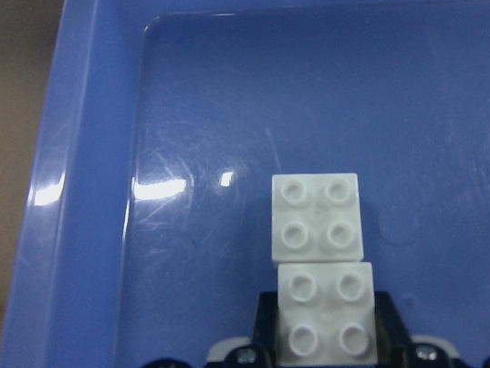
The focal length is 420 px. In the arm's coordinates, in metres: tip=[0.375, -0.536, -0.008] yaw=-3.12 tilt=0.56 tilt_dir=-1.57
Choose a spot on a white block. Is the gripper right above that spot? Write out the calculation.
White block: pixel (326, 299)
Where the gripper would land: (324, 319)
Offset right in the image ~ -0.001 m
Offset up in the image ~ 0.003 m
Image right, in the arm's axes = (cos(yaw), sin(yaw)) = (cos(-3.12), sin(-3.12)) = (-1.000, -0.022)
Image up, in the arm's axes = (-sin(yaw), cos(yaw)) = (0.022, -1.000)
Move = offset right * image right + offset up * image up = -0.001 * (-1.000, -0.022) + 0.003 * (0.022, -1.000) = (0.001, -0.003) m
Target = tip + move = (0.375, -0.536) + (0.001, -0.003) = (0.376, -0.539) m
Length of the move = sqrt(0.001**2 + (-0.003)**2) = 0.003 m
Lined up (within 0.02 m)? 0.003 < 0.02, so yes
